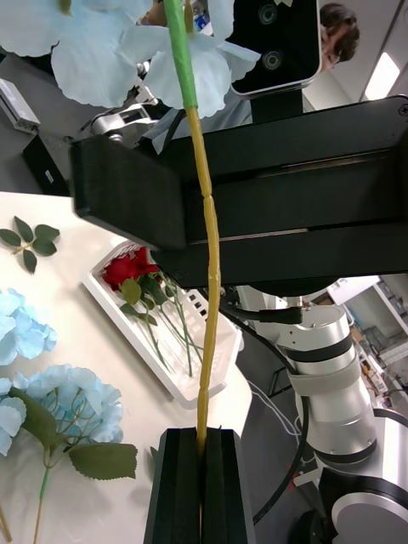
Tell which is farther away: the point at (299, 258) or the point at (321, 348). Reply in plain English.

Comparing the point at (321, 348) and the point at (299, 258), the more distant object is the point at (321, 348).

What's the z-distance of the red flowers from the camera? Measure in cm. Reply in plain English.

The distance between the lens and the red flowers is 70.6 cm.

